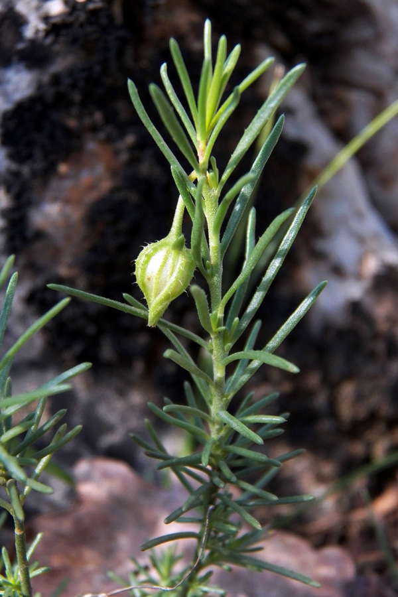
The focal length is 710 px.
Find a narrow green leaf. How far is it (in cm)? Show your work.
Position in the image: (127, 310)
Endpoints: (48, 284), (207, 345)
Size in pixels = √((207 - 48)² + (345 - 284)²) = 170 px
True size ≈ 1.3 cm
Depth = focal length × true size / size in pixels = 710 × 1.3 / 170 = 5.4 cm
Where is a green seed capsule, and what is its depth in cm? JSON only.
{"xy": [164, 273], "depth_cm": 5.7}
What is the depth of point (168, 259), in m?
0.057
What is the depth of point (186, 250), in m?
0.057
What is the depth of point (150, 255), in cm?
5.8
